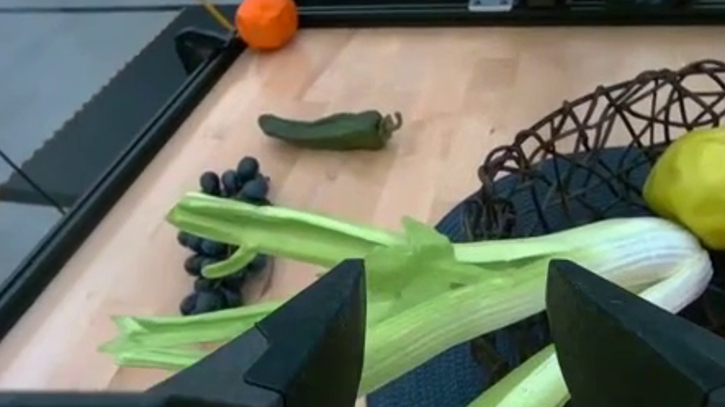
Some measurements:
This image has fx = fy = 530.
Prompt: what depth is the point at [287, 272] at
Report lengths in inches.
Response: 16.4 inches

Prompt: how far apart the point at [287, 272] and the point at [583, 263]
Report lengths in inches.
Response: 9.6 inches

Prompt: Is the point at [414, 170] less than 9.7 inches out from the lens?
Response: No

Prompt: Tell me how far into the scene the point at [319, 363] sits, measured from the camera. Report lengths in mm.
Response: 73 millimetres

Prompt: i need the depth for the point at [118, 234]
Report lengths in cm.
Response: 48.6 centimetres

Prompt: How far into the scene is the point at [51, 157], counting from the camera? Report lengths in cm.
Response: 216.6 centimetres

